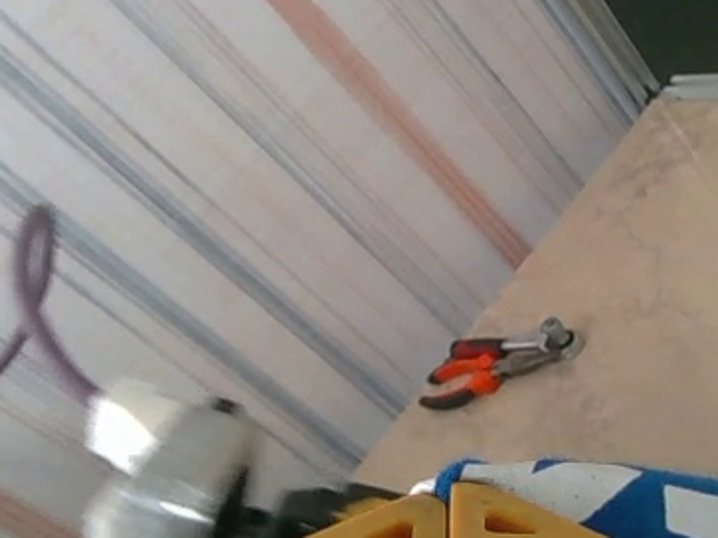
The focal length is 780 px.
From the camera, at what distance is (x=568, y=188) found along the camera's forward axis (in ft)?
2.997

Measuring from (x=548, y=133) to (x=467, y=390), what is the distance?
336 millimetres

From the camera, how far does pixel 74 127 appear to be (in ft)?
2.321

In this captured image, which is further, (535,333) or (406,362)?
(406,362)

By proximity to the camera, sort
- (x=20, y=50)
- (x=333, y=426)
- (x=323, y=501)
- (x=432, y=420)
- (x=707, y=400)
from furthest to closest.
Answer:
1. (x=333, y=426)
2. (x=432, y=420)
3. (x=20, y=50)
4. (x=707, y=400)
5. (x=323, y=501)

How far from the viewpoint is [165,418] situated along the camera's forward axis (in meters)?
0.229

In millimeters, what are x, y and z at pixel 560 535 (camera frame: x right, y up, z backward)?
(20, -27, -77)

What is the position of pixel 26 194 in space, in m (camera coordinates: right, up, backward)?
(-0.285, 0.065, -0.704)

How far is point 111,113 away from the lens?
2.349ft

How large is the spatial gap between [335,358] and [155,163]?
27.3cm

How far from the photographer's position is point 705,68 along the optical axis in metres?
2.267

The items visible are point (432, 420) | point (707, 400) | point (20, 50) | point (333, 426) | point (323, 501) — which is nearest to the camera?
point (323, 501)

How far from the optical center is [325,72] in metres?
0.780

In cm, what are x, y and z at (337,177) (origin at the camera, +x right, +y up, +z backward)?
(-2.1, 9.5, -80.5)

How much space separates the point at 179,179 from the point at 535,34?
0.420 meters

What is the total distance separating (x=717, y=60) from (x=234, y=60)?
197.5cm

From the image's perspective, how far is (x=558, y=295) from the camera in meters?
0.749

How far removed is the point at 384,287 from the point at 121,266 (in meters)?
0.268

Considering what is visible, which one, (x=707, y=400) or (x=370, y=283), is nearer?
(x=707, y=400)

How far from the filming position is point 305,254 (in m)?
0.808

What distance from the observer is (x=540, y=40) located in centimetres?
86.0

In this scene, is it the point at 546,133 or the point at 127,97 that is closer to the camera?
the point at 127,97
